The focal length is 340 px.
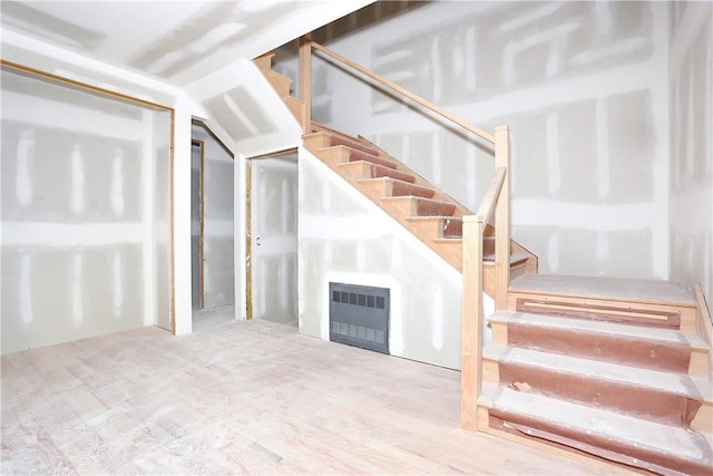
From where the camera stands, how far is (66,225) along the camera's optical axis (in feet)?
10.9

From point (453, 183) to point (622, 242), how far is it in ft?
5.10

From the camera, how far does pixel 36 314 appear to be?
124 inches

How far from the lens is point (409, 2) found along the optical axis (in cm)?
394

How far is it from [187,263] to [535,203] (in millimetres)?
3525

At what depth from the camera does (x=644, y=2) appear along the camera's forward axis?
275 centimetres

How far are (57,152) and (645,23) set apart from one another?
17.2ft

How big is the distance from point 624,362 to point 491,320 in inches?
26.1

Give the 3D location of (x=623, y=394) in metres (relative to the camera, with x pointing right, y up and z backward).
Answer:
(1.27, -0.74, -1.63)

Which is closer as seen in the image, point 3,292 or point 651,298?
point 651,298

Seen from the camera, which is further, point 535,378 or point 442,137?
point 442,137

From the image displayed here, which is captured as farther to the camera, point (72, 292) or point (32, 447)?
point (72, 292)

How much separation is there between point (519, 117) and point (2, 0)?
156 inches

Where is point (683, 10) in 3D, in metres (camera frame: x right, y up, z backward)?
(2.18, 1.52, -2.29)

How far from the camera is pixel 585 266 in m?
3.02

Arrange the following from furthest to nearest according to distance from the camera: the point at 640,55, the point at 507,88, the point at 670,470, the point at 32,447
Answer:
1. the point at 507,88
2. the point at 640,55
3. the point at 32,447
4. the point at 670,470

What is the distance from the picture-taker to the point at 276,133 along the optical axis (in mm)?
3572

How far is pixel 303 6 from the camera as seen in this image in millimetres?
2264

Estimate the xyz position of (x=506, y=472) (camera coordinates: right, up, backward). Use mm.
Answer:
(646, -1008, -1479)

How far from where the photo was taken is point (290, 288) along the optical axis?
15.5 feet

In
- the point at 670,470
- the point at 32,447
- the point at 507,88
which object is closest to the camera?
the point at 670,470

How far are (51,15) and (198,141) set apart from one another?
2472 mm

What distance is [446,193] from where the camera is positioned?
372 centimetres
